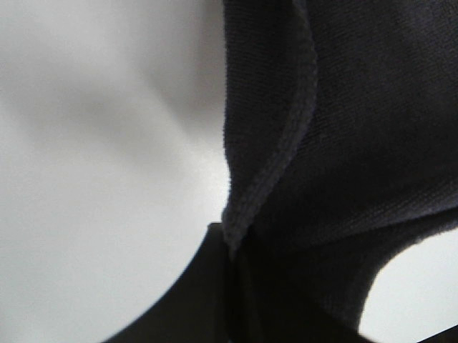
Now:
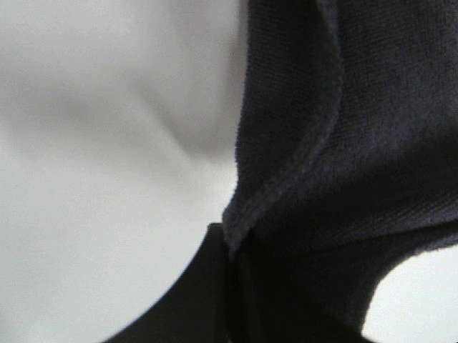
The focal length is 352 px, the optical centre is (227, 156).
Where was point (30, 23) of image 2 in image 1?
[55, 38]
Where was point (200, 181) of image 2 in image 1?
[198, 176]
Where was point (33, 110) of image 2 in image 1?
[53, 112]
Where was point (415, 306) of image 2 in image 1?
[395, 297]
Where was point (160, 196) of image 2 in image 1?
[162, 191]
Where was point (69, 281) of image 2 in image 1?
[77, 272]
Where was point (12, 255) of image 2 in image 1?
[25, 246]
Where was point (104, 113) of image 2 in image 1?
[115, 115]
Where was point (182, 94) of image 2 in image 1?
[183, 99]
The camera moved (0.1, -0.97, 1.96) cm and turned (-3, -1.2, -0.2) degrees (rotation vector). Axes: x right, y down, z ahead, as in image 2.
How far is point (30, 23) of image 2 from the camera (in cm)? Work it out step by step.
In image 1: (55, 38)
Lens distortion: small
With the camera's turn undone = (55, 38) rotated by (3, 1.2, 0.2) degrees = (61, 18)
Parallax in x = 61 - 30 = 31 px
Pixels from centre = 61 - 227 = -166 px
Depth = (focal length * move right - pixels from centre * move ahead) / parallax = (352 * 0.1 - (-166) * 1.96) / 31 = (35.2 - (-325.36)) / 31 = 360.56 / 31 = 11.6 cm
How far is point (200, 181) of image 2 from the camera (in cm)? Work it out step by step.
In image 1: (198, 176)
Lens distortion: small
With the camera's turn undone = (198, 176) rotated by (3, 1.2, 0.2) degrees = (205, 157)
Parallax in y = 157 - 181 = -24 px
Pixels from centre = 157 - 156 = 1 px
Depth = (focal length * move down - pixels from centre * move ahead) / parallax = (352 * (-0.97) - 1 * 1.96) / (-24) = (-341.44 - 1.96) / (-24) = -343.4 / (-24) = 14.3 cm
